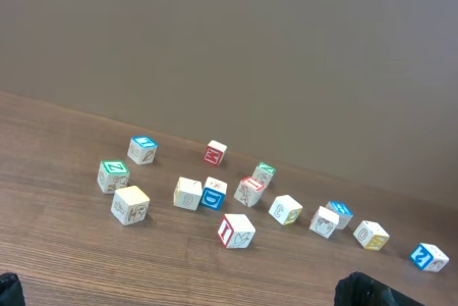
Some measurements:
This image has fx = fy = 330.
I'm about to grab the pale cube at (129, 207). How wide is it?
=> 4 cm
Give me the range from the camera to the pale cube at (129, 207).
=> 36 cm
